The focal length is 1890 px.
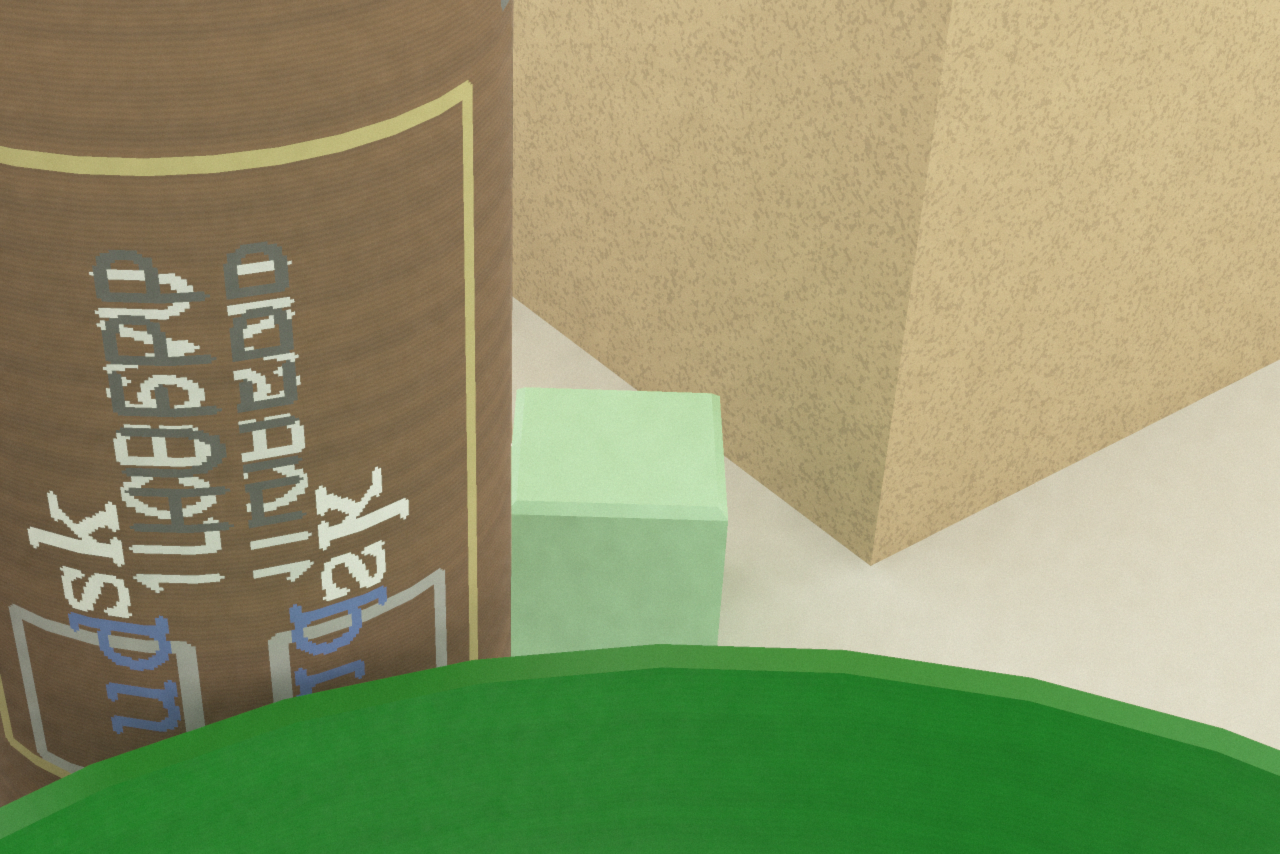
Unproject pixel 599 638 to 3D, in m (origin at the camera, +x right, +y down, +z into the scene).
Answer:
(-0.005, 0.028, 0.249)

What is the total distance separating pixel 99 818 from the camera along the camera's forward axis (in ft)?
0.482

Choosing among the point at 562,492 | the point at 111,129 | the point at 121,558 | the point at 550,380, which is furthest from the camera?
the point at 550,380

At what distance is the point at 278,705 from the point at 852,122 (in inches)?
4.88

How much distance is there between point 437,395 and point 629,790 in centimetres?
3.9

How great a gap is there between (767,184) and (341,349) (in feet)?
0.423

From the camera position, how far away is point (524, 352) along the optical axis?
1.040 feet

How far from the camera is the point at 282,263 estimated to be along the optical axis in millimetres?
138

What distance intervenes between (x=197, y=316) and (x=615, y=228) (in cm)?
16.4

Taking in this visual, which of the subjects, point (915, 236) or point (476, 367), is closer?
point (476, 367)

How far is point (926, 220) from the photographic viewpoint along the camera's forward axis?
24.2cm

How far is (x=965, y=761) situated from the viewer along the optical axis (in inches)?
6.38

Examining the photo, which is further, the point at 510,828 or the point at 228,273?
the point at 510,828

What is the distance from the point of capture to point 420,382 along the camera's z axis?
0.500 feet

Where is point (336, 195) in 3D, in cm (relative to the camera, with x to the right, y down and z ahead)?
(-2.2, -1.7, 13.7)

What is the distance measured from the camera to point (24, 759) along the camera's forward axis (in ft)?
0.564

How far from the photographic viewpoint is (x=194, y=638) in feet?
0.511
